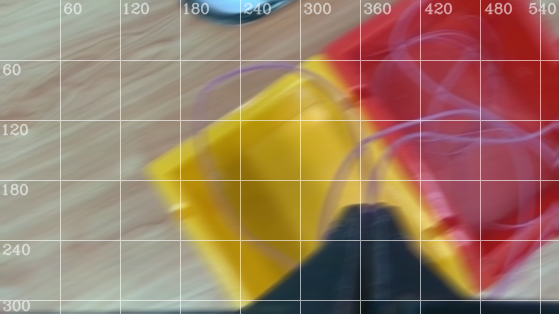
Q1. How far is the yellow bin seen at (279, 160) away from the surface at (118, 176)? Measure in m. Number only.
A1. 0.115

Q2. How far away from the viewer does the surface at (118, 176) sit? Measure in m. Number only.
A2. 0.399

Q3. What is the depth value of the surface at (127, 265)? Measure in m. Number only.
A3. 0.392

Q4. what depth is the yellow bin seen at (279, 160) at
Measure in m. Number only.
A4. 0.382

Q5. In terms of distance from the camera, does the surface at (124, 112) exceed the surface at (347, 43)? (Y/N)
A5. Y

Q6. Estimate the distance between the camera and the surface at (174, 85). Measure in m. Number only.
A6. 0.399

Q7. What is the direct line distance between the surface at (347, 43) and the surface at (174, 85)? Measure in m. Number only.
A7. 0.148

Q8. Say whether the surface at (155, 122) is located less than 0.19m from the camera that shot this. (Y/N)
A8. N

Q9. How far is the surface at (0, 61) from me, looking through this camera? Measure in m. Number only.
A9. 0.417

